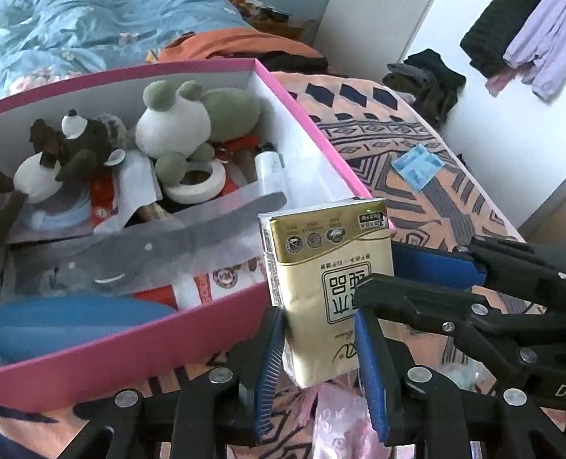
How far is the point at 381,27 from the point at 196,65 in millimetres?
1890

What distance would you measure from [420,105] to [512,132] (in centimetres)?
47.2

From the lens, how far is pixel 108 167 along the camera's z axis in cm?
25.0

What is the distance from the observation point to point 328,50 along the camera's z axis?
6.877ft

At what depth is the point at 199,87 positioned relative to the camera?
0.852ft

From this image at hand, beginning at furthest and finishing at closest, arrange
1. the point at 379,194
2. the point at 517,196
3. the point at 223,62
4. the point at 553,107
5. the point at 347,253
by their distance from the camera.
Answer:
the point at 517,196, the point at 553,107, the point at 379,194, the point at 223,62, the point at 347,253

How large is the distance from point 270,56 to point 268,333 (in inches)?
28.85

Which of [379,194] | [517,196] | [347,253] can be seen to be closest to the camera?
[347,253]

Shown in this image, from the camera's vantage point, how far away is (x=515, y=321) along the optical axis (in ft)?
0.290

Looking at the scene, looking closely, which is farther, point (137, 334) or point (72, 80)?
point (72, 80)

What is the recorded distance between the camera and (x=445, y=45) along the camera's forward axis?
1.345m

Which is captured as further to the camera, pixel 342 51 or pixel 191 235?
pixel 342 51

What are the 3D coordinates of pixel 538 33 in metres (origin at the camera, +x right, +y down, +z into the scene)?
(1.010, -0.828, 0.796)

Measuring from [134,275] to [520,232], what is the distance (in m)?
1.621

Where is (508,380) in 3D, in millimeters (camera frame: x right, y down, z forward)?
(72, 50, 75)

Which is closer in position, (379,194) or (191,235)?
(191,235)

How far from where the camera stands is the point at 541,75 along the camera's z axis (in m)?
0.873

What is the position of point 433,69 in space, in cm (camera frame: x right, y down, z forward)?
(74.1, -82.9, 134.3)

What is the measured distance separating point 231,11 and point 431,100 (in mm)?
1017

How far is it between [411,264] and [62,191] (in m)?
0.279

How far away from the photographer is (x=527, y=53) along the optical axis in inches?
34.41

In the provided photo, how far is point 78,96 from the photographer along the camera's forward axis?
0.232m

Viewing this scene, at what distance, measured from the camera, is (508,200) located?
4.139 feet
